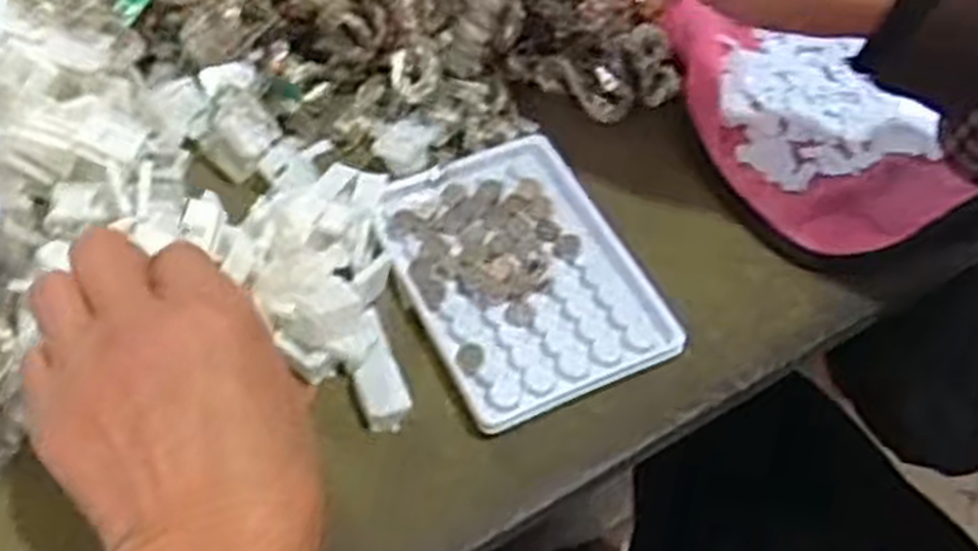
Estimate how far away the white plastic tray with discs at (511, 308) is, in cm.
45.1
